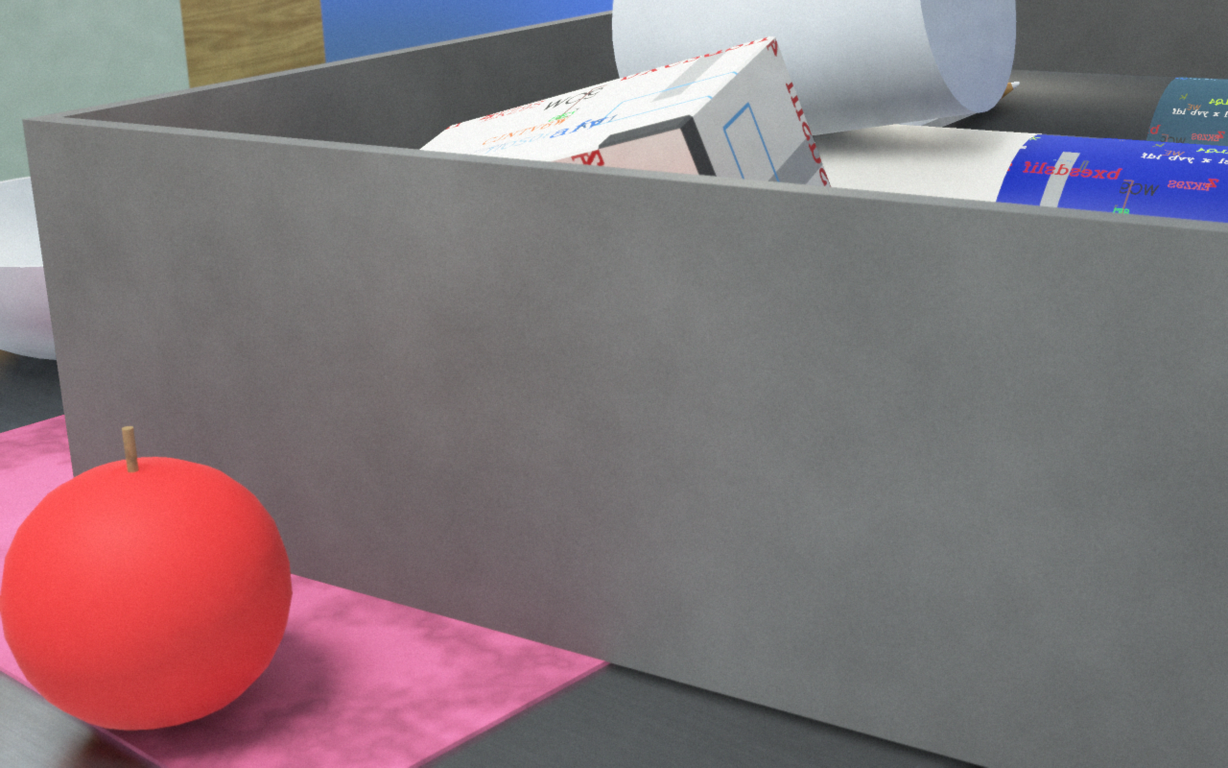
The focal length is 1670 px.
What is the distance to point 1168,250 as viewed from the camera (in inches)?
11.89

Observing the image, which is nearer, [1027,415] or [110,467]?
[1027,415]

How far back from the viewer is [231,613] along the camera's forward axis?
360mm

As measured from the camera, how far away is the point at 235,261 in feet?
1.433

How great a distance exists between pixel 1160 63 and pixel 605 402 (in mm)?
594

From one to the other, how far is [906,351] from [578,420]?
86mm

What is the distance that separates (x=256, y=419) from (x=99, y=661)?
4.35 inches

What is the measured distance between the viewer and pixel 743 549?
0.373 meters

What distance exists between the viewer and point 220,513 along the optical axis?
1.201 ft

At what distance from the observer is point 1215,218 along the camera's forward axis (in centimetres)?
49.7

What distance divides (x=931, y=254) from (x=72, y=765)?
0.217m

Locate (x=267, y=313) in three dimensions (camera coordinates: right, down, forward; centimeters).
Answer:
(-9.1, -1.8, 43.6)

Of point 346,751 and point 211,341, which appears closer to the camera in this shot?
point 346,751

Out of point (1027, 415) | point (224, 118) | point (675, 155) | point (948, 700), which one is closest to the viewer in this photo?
point (1027, 415)

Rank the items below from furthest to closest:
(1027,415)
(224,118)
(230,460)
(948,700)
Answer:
(224,118) → (230,460) → (948,700) → (1027,415)

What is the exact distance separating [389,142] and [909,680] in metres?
0.309

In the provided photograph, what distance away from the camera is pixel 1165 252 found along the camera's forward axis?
302 millimetres

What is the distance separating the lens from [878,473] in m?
0.348

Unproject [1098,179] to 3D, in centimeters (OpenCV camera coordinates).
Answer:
(15.2, -6.4, 52.2)

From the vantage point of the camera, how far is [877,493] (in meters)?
0.350

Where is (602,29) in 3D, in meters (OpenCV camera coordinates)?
(-0.005, -0.147, 0.691)

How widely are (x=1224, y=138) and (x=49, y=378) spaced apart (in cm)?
45.7
